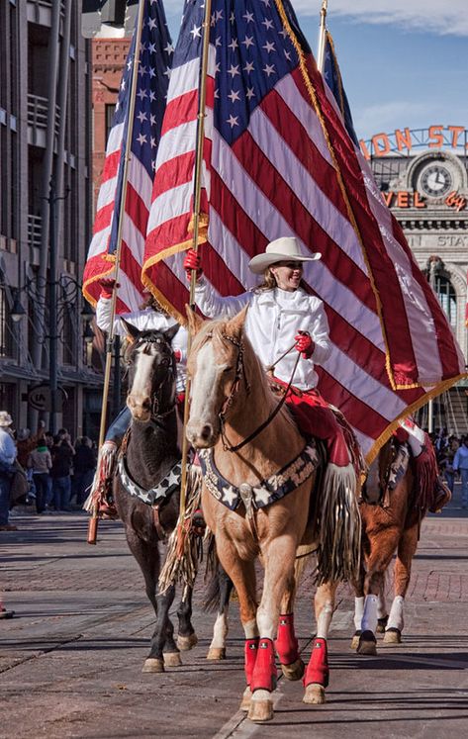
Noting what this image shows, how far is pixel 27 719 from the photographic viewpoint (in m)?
7.89

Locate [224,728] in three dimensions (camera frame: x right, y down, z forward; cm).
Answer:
(-5, 180, 774)

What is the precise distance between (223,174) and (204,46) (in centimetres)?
126

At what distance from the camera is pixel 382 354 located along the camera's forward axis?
39.9 ft

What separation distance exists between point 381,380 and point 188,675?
3.35 metres

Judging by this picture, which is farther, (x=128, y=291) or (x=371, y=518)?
(x=128, y=291)

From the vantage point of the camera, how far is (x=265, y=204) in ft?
41.3

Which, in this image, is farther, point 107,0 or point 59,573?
point 59,573

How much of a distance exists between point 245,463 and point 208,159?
482 centimetres

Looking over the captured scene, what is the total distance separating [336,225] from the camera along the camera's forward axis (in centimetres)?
1249

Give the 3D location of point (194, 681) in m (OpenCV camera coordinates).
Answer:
(-0.24, 1.88, 9.34)

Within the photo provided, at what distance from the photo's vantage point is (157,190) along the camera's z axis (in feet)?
39.0

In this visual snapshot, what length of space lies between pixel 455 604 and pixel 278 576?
21.6 feet

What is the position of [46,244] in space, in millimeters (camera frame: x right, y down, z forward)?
(-5916, -3944, 48969)

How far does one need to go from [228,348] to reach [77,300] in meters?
42.4

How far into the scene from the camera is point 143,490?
33.9 ft

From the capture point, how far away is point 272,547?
326 inches

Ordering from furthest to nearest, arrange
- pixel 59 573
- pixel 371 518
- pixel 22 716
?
pixel 59 573 → pixel 371 518 → pixel 22 716

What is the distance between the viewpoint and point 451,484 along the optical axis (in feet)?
170

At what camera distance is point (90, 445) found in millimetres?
36656

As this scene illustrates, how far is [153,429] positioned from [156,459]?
200 millimetres

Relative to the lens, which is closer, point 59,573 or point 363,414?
point 363,414

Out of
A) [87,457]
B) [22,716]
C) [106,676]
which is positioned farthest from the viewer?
[87,457]
